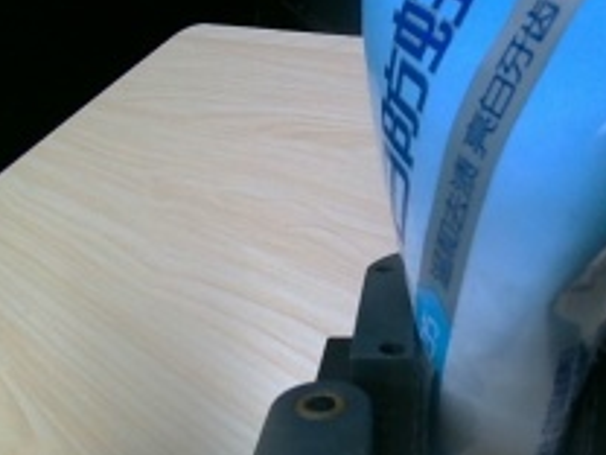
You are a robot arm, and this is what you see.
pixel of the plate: Not in this picture.
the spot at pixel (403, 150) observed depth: 7.1 cm.
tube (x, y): (520, 135)
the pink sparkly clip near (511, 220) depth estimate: No pink sparkly clip in view.
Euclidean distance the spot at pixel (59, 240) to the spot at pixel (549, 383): 44.0 cm.
